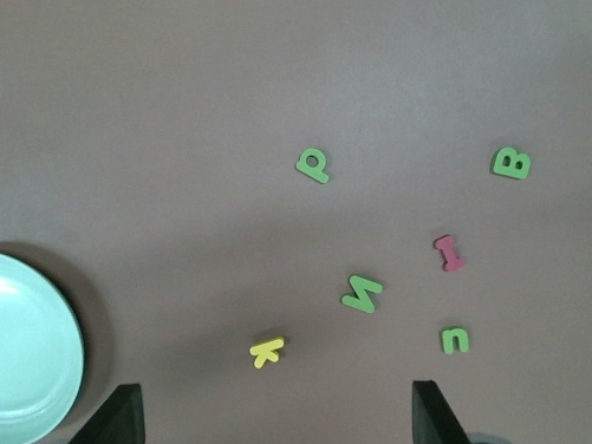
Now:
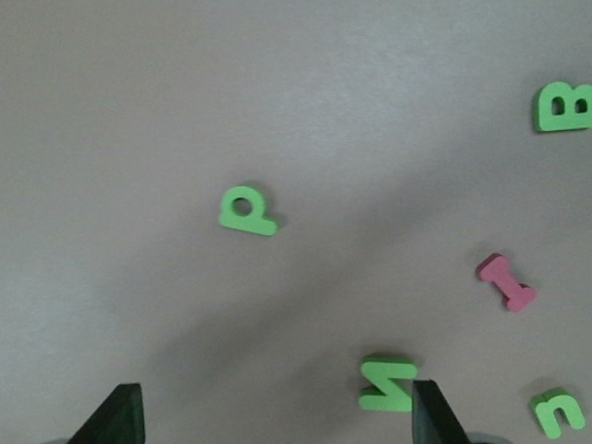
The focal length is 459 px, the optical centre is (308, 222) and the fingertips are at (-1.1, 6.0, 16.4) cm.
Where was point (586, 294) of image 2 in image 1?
[492, 274]
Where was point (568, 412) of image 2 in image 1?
[461, 340]
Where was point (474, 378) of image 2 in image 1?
[413, 306]
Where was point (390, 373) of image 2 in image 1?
[366, 286]
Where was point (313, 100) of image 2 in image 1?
[372, 113]
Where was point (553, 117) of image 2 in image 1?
[502, 166]
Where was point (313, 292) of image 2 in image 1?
[336, 225]
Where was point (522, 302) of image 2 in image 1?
[454, 267]
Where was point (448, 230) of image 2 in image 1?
[425, 213]
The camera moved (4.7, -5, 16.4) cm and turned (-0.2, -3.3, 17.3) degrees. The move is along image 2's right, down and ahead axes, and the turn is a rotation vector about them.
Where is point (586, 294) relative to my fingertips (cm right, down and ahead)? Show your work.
In image 1: (492, 274)
Lens distortion: small
Without the rotation = (492, 274) rotated by (0.2, 3.3, -17.3) degrees = (530, 211)
Disparity in y = 211 − 294 = -83 px
Pixels from centre = 211 − 222 = -11 px
Depth = (focal length × move down − pixels from centre × move ahead) ÷ disparity = (459 × (-5) − (-11) × 16.4) ÷ (-83) = (-2295 − (-180.4)) ÷ (-83) = -2114.6 ÷ (-83) = 25.5 cm
Right of the camera ≈ 15.6 cm
Down from the camera ≈ 4.1 cm
From the fingertips = (right, down, depth) − fingertips = (15.6, 4.1, 25.5) − (-1.1, 6.0, 16.4) = (16.7, -1.9, 9.1) cm
Would the fingertips close on that exact spot? no
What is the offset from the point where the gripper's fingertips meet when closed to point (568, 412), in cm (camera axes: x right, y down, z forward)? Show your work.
In image 1: (461, 340)
Lens distortion: small
Without the rotation = (461, 340) rotated by (0.2, 3.3, -17.3) degrees = (519, 285)
Disparity in y = 285 − 412 = -127 px
Pixels from centre = 285 − 222 = 63 px
Depth = (focal length × move down − pixels from centre × move ahead) ÷ disparity = (459 × (-5) − 63 × 16.4) ÷ (-127) = (-2295 − 1033.2) ÷ (-127) = -3328.2 ÷ (-127) = 26.2 cm
Right of the camera ≈ 15.1 cm
Down from the camera ≈ 11.0 cm
From the fingertips = (right, down, depth) − fingertips = (15.1, 11.0, 26.2) − (-1.1, 6.0, 16.4) = (16.2, 5.0, 9.8) cm
Would the fingertips close on that exact spot? no
